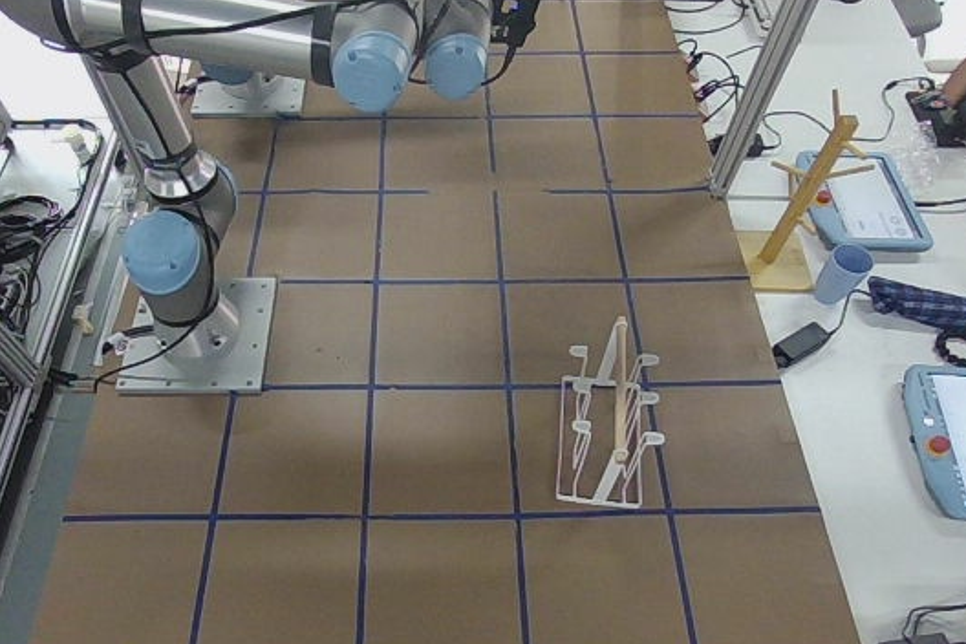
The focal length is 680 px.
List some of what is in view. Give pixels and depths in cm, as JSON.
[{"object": "wooden mug tree stand", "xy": [780, 260], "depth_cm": 140.0}, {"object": "aluminium frame post", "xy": [789, 28], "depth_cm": 110.2}, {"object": "blue cup on desk", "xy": [846, 266], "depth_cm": 130.3}, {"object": "blue plaid cloth", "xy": [944, 315], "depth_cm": 130.7}, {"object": "black power adapter", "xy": [805, 339], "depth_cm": 129.3}, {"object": "black bead bracelet", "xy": [941, 341], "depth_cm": 130.8}]
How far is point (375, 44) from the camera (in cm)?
68.1
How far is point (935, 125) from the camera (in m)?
1.568
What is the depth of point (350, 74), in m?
0.692
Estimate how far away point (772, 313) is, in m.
1.351
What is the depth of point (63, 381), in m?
2.143
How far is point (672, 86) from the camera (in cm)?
159.0
